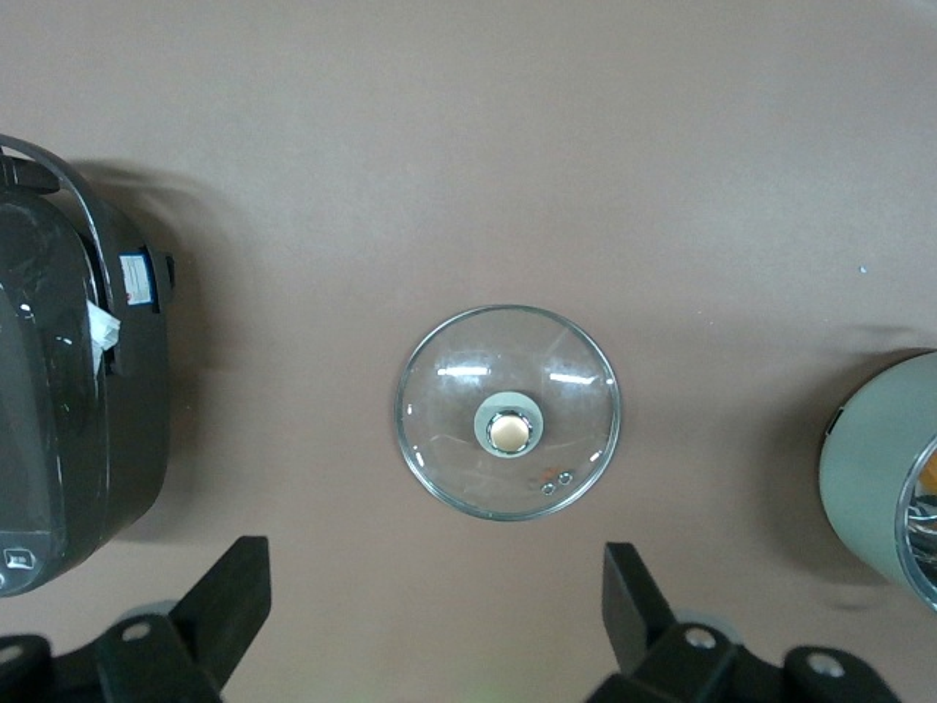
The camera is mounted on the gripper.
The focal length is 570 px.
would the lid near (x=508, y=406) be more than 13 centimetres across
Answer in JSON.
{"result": true}
